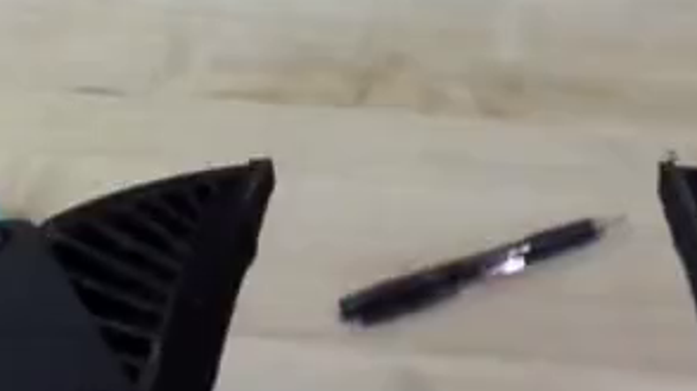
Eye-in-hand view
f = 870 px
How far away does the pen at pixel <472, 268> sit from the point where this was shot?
41.2 centimeters
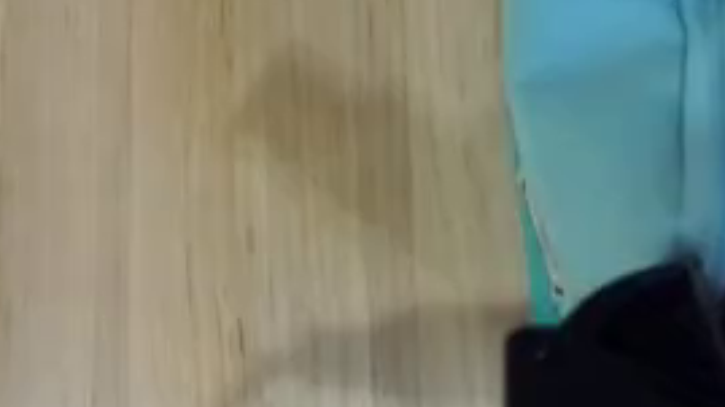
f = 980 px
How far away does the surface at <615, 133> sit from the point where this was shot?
20.9 centimeters
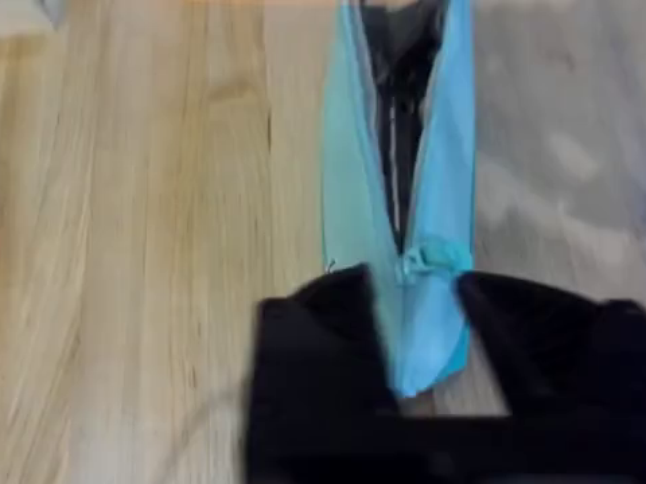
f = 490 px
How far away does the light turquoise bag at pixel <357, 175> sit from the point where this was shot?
25.7 centimeters
